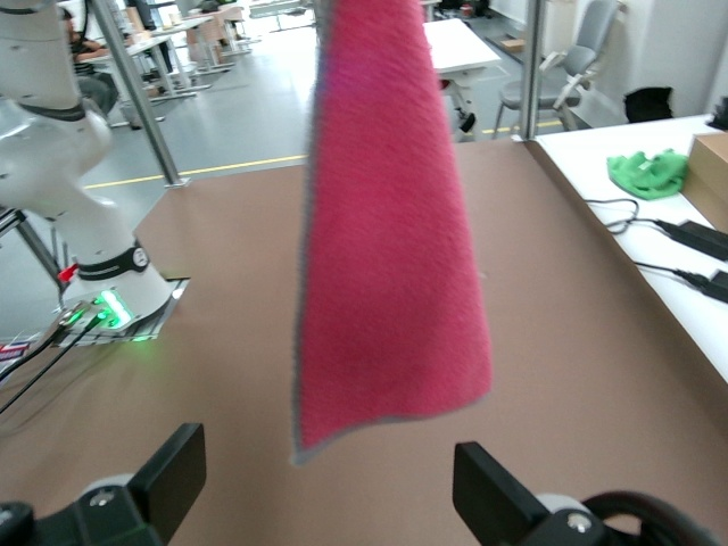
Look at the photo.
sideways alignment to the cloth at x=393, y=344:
2.1 cm to the right
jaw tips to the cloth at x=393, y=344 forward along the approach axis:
0.8 cm
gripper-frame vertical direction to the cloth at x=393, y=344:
up
